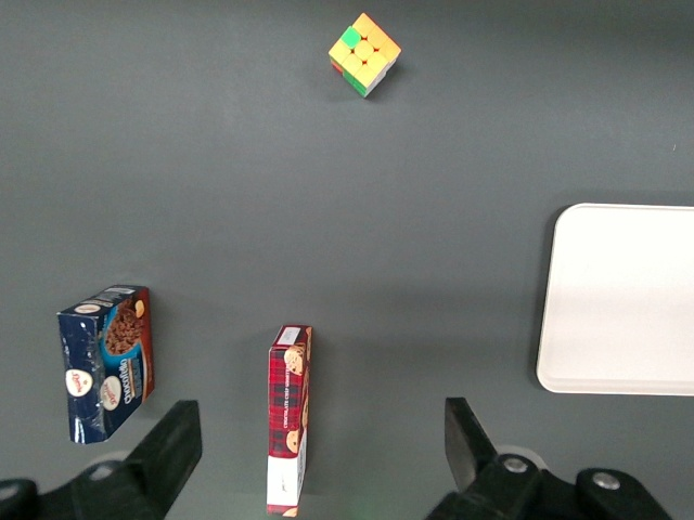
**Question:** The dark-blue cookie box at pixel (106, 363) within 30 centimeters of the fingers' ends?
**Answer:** No.

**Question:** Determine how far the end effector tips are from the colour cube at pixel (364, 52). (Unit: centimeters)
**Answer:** 41.1 centimeters.

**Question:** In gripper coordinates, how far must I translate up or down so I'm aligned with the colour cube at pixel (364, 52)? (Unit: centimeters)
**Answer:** 23.3 centimeters up.

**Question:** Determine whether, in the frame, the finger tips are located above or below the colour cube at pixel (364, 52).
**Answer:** Below.

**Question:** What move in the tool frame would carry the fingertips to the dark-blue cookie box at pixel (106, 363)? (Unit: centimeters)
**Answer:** 27.1 centimeters to the left, 11.5 centimeters down, 31.2 centimeters forward.

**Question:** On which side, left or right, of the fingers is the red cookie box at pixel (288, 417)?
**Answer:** Left.

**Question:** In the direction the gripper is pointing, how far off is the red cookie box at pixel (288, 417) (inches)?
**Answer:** 12.6 inches.

